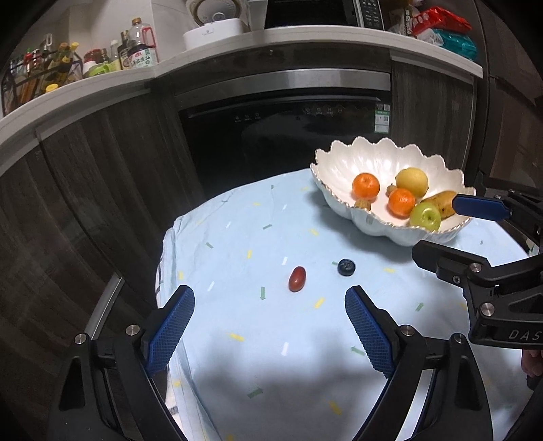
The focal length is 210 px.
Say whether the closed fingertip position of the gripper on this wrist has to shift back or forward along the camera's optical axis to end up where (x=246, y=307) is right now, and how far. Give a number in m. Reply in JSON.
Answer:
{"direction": "forward", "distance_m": 0.084}

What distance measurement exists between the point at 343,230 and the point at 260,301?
0.15 metres

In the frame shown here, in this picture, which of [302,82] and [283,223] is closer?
[283,223]

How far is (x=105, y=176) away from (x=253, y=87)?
1.321 ft

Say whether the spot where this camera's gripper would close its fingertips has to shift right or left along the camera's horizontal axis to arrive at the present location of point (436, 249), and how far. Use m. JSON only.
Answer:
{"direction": "right", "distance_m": 0.096}

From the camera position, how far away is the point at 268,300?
219 mm

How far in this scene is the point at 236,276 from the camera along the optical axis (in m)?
0.25

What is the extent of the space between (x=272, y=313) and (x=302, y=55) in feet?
1.75

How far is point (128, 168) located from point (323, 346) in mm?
500

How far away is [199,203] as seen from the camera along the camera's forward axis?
0.70m

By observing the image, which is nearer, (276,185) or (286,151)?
(276,185)

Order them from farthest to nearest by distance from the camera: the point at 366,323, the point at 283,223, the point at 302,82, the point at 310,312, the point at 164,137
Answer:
1. the point at 164,137
2. the point at 302,82
3. the point at 283,223
4. the point at 310,312
5. the point at 366,323

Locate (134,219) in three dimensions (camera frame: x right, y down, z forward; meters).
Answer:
(-0.317, -0.028, 0.416)

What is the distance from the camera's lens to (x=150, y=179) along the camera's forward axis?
0.47 metres

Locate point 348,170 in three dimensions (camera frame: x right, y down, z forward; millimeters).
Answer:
(148, -114, 361)

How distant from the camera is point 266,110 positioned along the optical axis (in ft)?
1.55

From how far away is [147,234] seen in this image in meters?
0.46

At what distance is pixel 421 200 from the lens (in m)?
0.27

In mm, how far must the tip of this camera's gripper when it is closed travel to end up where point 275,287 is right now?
105

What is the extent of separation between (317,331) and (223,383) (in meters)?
0.11

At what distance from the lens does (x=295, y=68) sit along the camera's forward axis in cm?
38.7

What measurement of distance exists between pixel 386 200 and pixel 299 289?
0.720 feet

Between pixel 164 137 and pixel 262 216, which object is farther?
pixel 164 137

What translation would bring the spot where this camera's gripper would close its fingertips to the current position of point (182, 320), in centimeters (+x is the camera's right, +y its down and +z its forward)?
(-4.3, 0.9, -4.1)

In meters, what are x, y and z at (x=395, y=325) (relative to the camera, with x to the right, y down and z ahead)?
(0.053, 0.040, 0.069)

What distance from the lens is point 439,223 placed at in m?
0.21

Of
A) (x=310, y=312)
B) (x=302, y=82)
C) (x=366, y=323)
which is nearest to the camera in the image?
(x=366, y=323)
